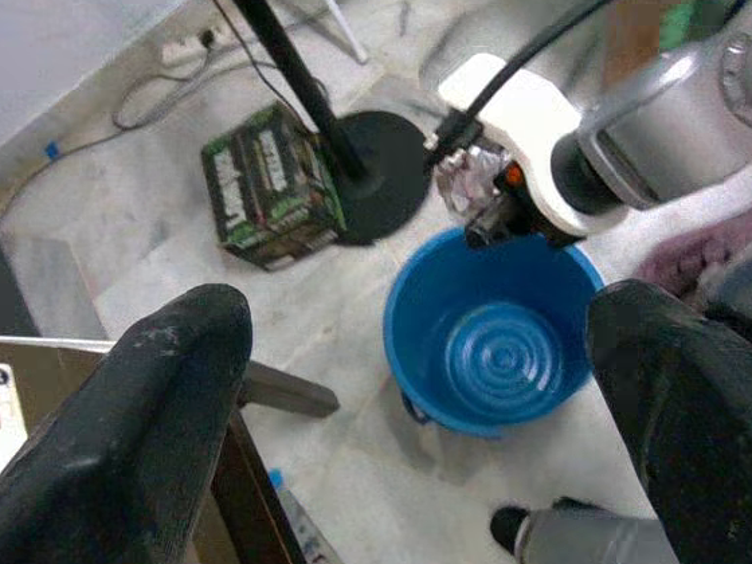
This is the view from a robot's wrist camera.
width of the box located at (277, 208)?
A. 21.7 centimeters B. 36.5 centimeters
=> A.
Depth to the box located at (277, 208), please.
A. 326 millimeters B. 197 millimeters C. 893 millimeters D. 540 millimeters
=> C.
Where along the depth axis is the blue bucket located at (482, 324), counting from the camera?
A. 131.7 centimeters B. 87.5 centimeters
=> B.
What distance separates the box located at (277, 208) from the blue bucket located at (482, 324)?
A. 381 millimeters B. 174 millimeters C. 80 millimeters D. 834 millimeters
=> A.
